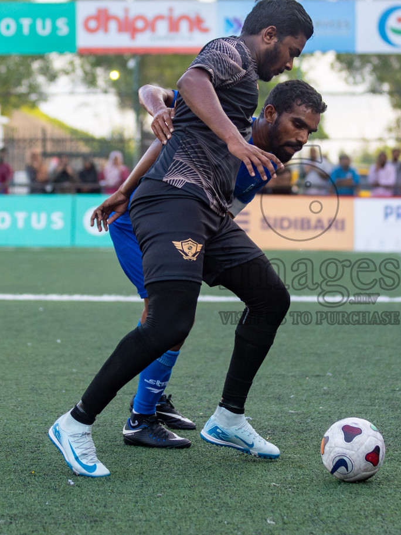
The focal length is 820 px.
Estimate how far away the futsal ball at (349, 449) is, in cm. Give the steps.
Endpoints: (320, 449), (385, 449)
Real size ≈ 24.9 cm
Size in pixels = 385 - 320 = 65 px
Depth = focal length * real size / size in pixels = 820 * 24.9 / 65 = 314.1 cm
